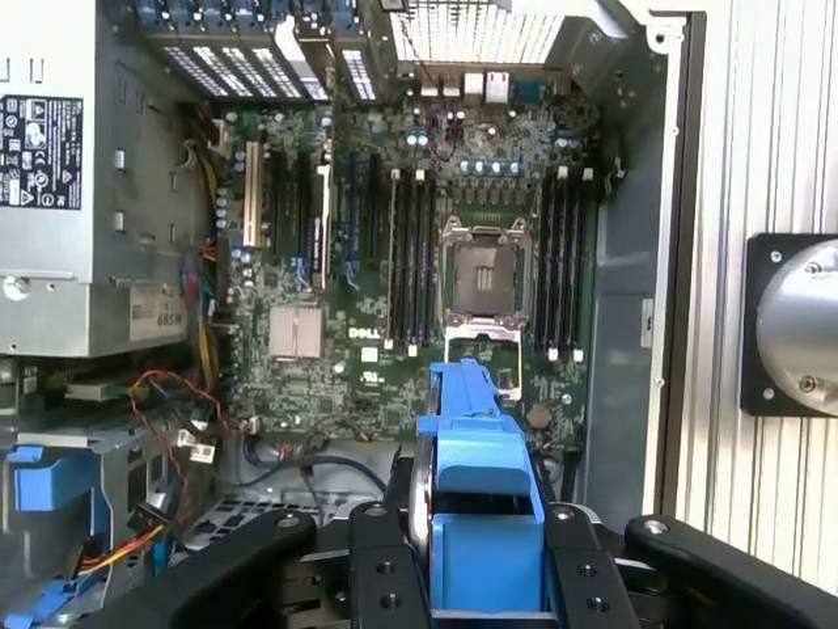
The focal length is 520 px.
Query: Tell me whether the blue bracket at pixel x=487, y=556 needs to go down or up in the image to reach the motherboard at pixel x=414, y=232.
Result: up
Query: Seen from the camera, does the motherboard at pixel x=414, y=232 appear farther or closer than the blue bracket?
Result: farther
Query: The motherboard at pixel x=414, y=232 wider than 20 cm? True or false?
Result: true
